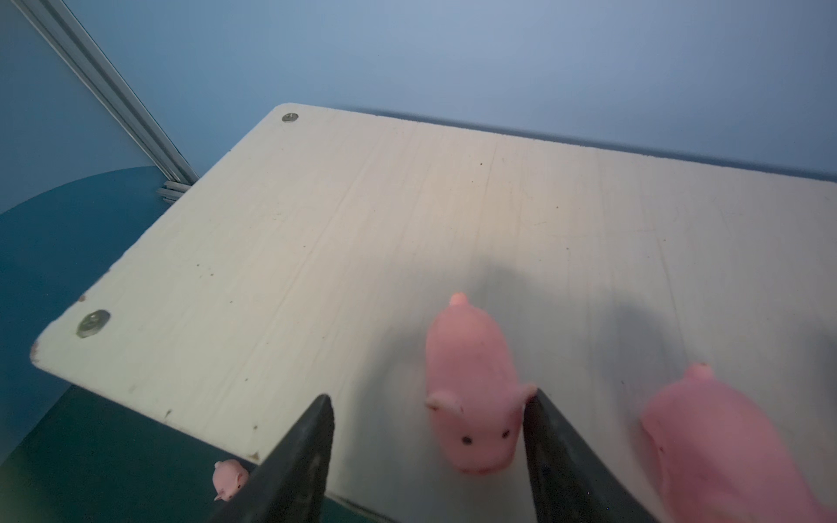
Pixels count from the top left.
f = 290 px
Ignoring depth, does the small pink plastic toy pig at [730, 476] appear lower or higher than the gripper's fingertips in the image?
Lower.
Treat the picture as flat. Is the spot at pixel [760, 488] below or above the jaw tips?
Below.
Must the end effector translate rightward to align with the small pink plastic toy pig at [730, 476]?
Yes.
